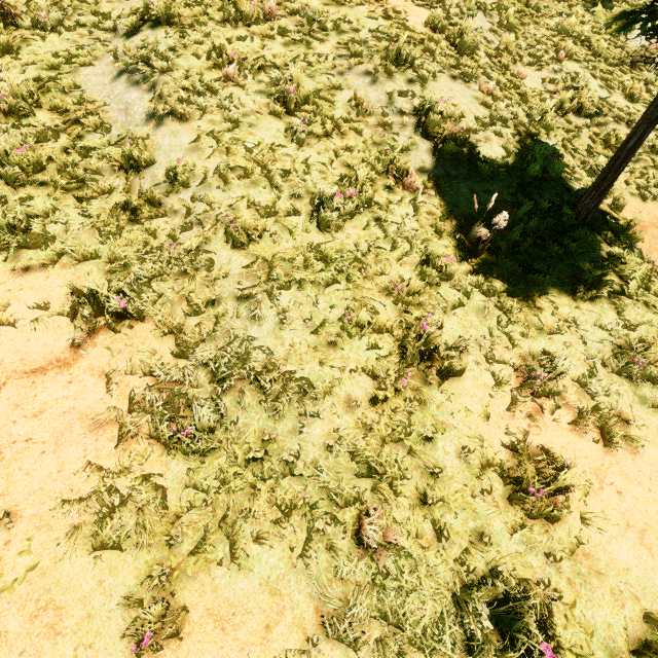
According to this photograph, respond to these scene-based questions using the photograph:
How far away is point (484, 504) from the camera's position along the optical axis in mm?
2811

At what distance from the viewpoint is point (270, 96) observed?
5141 millimetres

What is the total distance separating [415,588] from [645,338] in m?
3.66

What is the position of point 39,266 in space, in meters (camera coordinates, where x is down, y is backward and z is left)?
(-0.70, -3.73, 3.28)

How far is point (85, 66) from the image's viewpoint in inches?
208

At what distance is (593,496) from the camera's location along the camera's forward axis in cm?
295

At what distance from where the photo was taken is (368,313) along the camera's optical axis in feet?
11.5

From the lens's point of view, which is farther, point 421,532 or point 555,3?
point 555,3

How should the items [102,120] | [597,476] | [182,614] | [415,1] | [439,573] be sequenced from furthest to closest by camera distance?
[415,1]
[102,120]
[597,476]
[439,573]
[182,614]

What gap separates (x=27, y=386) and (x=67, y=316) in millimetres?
781

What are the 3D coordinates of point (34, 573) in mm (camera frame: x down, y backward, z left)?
(1737, -2340, 2095)

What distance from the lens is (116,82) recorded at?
5004 mm

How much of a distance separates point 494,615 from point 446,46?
8.39 metres

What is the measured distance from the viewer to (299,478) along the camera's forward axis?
281 centimetres

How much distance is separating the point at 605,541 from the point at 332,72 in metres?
7.21

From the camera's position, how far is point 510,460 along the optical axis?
10.0ft

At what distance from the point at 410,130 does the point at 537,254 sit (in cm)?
278

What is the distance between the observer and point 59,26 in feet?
18.4

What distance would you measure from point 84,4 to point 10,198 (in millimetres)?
4727

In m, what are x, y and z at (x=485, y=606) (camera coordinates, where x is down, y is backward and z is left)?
(2.03, -2.41, -1.15)

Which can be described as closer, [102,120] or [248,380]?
[248,380]

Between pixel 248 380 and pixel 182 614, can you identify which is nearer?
pixel 182 614

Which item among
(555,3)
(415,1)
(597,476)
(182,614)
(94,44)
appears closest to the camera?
(182,614)
